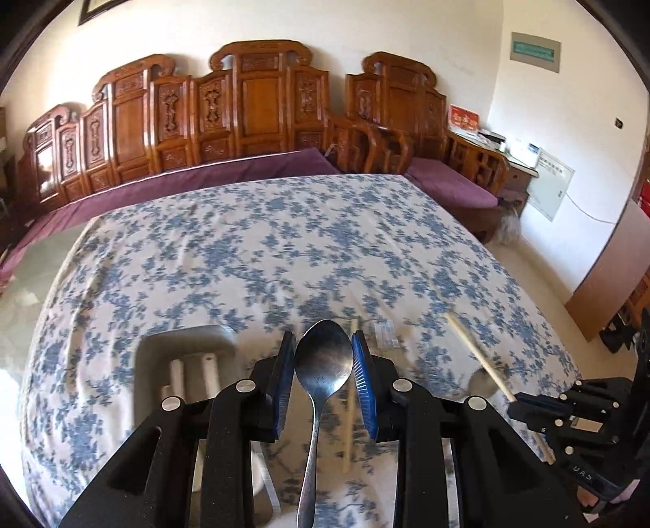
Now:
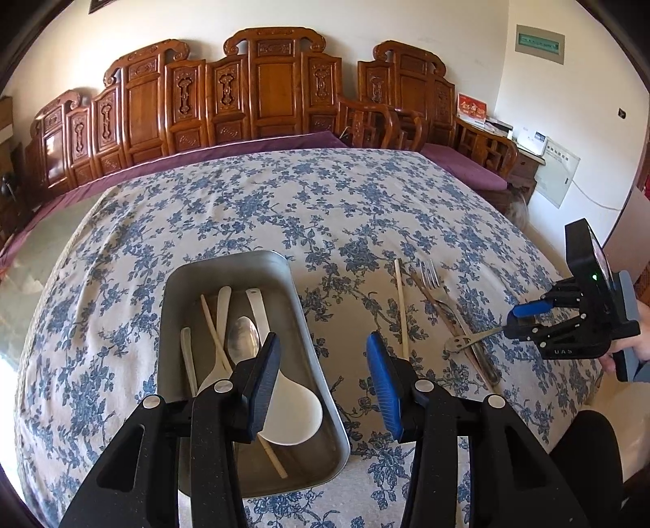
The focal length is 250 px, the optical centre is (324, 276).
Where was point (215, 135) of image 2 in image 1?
[201, 154]
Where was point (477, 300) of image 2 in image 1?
[438, 359]
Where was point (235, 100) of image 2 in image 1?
[220, 118]
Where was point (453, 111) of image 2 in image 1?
[444, 123]
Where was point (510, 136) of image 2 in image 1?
[503, 148]
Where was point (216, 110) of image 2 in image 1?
[202, 128]
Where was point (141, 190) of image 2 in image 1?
[121, 226]
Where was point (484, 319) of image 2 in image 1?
[442, 381]
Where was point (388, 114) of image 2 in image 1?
[371, 135]
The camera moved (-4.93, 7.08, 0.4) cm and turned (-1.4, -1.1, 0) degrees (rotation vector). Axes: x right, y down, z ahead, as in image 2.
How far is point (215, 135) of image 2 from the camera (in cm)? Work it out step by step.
Same point in image 1: (201, 154)
Lens distortion: too large to triangulate
Estimated depth ≈ 102.8 cm
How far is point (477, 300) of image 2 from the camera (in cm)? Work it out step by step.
Same point in image 1: (438, 359)
Lens distortion: too large to triangulate
Estimated depth ≈ 28.7 cm
